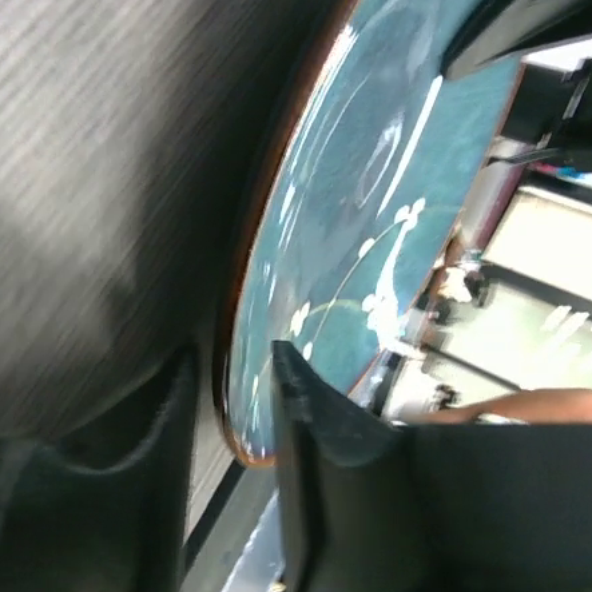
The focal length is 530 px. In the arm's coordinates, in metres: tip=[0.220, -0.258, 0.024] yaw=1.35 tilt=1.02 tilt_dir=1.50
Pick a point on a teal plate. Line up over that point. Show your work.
Teal plate: pixel (362, 194)
Spot straight below the gripper: (238, 345)
Offset right in the picture ≈ 0.085 m
Offset up in the picture ≈ 0.004 m
Picture right, in the arm's axes = (cos(yaw), sin(yaw)) = (cos(1.35), sin(1.35)) = (0.219, 0.976)
Picture up, in the arm's axes = (-sin(yaw), cos(yaw)) = (-0.976, 0.219)
Move = offset right × picture right + offset up × picture up = 0.085 × (0.219, 0.976) + 0.004 × (-0.976, 0.219) = (0.015, 0.084) m
Goal = tip + move = (0.220, -0.258) + (0.015, 0.084) = (0.235, -0.174) m
Distance to move = √(0.015² + 0.084²) = 0.085 m
Lined up before the move (within 0.02 m)? 0.085 ≥ 0.02, so no
